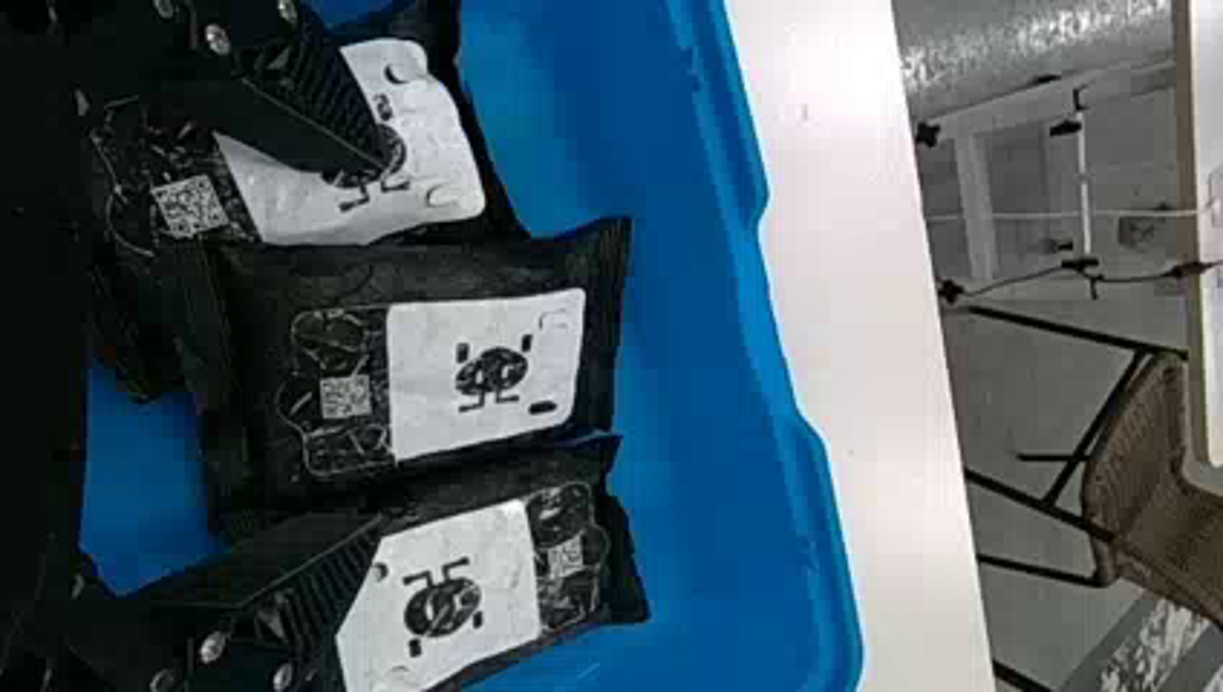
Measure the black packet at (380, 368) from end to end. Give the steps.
Physical size ≈ 13.1 cm
Opposite edges: (189, 379), (616, 355)
Apparent size = √((616 - 189)² + (379 - 355)²) = 428 px
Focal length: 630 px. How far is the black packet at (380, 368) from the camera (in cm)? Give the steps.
Depth = focal length × physical size / apparent size = 630 × 13.1 / 428 = 19.3 cm
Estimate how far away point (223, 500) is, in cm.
18.2
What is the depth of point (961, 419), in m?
1.72
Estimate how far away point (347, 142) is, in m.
0.15
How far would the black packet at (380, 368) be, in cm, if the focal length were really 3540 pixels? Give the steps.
Depth = focal length × physical size / apparent size = 3540 × 13.1 / 428 = 108.4 cm
